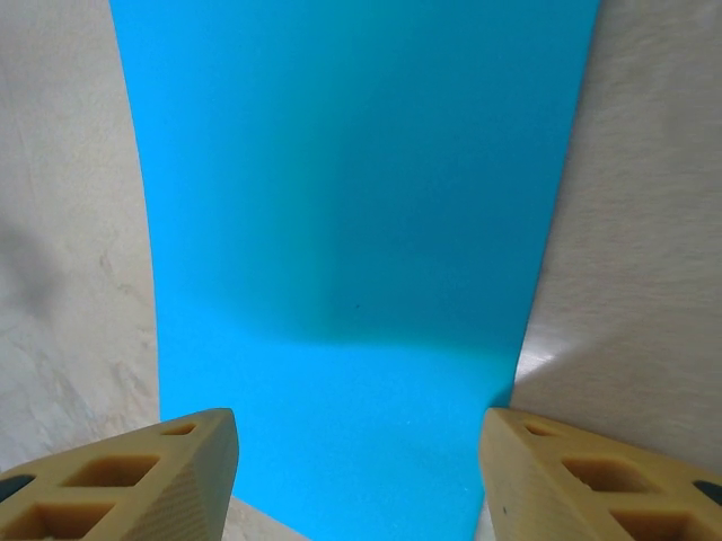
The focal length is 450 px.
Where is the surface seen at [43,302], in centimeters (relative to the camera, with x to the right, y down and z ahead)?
(-15.9, 1.8, 22.3)

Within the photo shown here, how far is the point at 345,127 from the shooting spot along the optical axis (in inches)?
3.42

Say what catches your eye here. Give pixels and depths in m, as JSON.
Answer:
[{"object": "sheet", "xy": [351, 225], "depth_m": 0.095}]

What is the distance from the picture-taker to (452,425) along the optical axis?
0.098 metres

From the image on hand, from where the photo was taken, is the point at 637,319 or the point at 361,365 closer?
the point at 637,319

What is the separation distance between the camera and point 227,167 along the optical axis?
11.0 centimetres

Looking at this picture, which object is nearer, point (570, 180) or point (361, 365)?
point (570, 180)

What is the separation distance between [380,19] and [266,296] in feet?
0.235

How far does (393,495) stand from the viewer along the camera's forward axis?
0.117 metres

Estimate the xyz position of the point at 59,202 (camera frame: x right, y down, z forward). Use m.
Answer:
(-0.117, -0.026, 0.172)

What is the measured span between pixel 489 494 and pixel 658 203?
0.065 meters

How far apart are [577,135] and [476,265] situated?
27mm

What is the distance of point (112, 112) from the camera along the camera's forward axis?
13.0 centimetres

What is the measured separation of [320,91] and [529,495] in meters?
0.081

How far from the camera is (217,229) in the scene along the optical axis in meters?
0.120

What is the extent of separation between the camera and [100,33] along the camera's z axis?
12.0cm

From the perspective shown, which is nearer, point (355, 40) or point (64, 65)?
point (355, 40)

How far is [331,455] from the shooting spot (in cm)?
12.6
